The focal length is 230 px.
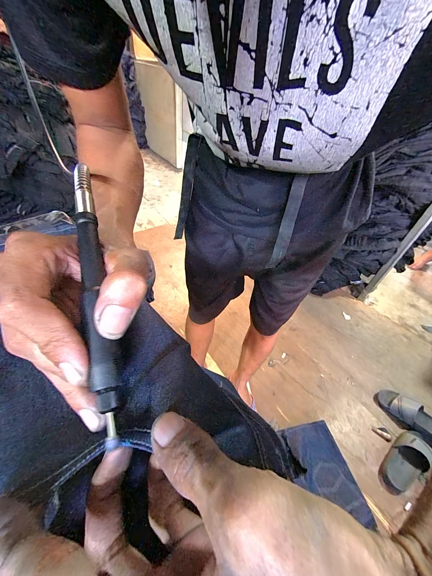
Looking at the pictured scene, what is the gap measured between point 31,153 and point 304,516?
6.287 ft

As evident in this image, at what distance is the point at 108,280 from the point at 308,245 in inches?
17.19

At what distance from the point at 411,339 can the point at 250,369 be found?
1100mm

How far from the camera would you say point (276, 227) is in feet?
1.44

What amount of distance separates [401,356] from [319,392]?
1.801 ft

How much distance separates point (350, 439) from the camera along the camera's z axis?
0.95 metres

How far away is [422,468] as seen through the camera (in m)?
0.87

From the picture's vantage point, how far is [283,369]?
115.1 cm

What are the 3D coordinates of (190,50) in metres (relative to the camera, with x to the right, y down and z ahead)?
(-0.019, -0.179, 0.171)

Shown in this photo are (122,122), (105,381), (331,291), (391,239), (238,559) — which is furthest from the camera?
(331,291)

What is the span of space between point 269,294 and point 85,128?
0.48 meters

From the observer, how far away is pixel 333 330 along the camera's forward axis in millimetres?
1361

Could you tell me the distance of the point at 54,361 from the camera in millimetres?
115

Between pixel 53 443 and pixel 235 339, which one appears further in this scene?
pixel 235 339

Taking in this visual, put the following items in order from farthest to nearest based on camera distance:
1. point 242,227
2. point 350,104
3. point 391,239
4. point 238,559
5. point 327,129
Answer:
point 391,239, point 242,227, point 327,129, point 350,104, point 238,559

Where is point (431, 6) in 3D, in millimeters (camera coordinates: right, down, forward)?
(116, -152, 123)

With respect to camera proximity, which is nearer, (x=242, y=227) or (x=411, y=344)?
(x=242, y=227)

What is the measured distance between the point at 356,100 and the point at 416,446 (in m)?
1.28

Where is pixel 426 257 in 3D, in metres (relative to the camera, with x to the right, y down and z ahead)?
(1.792, -0.258, 1.934)

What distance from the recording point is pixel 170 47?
0.572 feet

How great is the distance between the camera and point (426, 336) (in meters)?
1.34

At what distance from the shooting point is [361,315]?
145.6 centimetres

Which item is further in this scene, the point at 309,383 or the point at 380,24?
the point at 309,383
